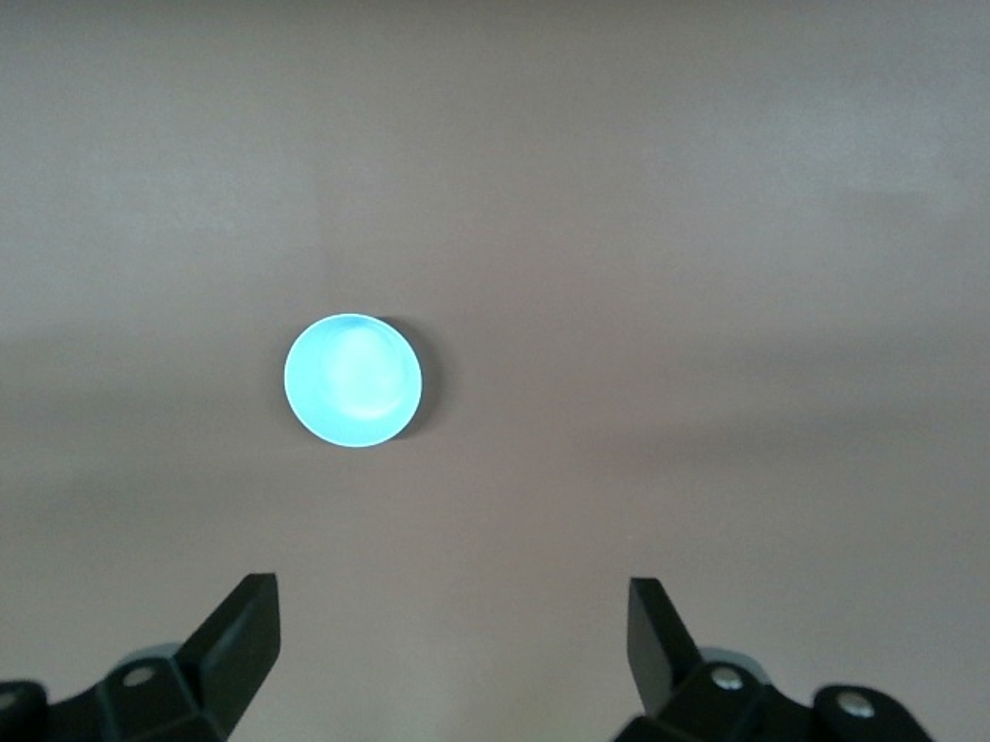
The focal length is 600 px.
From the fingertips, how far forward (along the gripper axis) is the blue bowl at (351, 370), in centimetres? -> 40.2 cm.
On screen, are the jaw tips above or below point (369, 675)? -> Above.
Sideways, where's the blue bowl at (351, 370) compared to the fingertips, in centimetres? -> Left by 12.3 cm.
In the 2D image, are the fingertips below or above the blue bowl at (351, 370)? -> Below.
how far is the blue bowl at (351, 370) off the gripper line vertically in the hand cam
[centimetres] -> Up by 1.6 cm.
